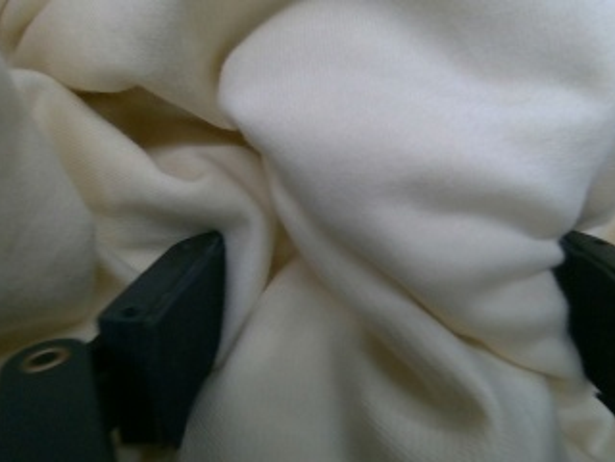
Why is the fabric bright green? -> It isn't green; it's cream or off-white.
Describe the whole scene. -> A soft, cream-colored fabric lies in loose folds and fills nearly all of the view. Dark gripper parts reach in from the lower left and the right edge. The picture is a little blurry, with shadows in the deeper creases.
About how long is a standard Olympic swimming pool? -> A standard Olympic swimming pool is 50 meters long.
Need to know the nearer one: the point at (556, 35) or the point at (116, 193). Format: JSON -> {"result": "point at (556, 35)"}
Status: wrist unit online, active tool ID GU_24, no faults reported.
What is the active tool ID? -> GU_24
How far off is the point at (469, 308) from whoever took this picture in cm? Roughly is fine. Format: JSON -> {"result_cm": 7}
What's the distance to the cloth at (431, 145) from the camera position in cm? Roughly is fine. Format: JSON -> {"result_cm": 7}
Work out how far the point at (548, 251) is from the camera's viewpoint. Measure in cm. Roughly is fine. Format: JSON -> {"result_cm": 8}
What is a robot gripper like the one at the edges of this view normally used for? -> It is normally used for grasping, holding and moving objects.
